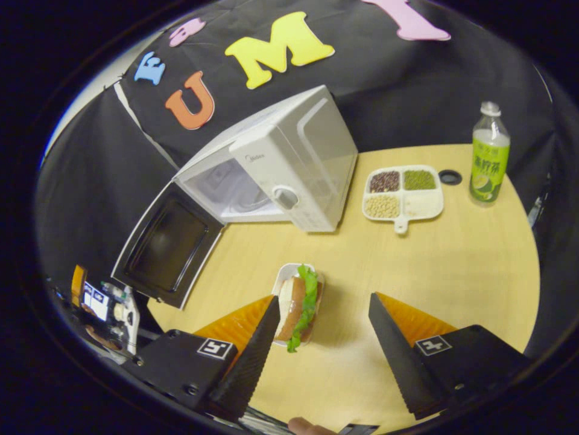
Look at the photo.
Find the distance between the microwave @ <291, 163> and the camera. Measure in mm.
roughly 249 mm
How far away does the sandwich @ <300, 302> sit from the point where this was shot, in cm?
roughly 17.5 cm
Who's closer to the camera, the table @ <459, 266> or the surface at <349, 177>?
the table @ <459, 266>
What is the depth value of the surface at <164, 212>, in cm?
roughly 47.3 cm
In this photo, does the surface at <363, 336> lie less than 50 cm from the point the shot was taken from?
yes
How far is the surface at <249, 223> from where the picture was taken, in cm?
roughly 55.9 cm
